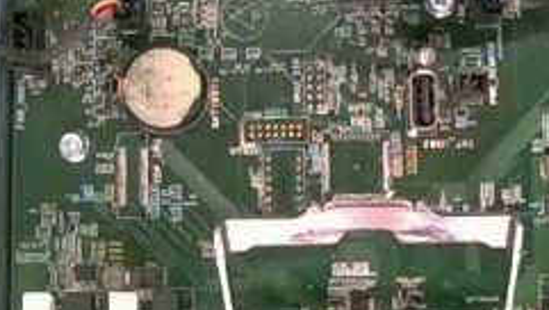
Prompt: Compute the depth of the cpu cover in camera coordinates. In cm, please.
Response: about 22.6 cm

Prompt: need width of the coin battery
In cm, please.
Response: about 2.2 cm

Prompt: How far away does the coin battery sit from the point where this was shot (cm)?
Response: about 22.7 cm

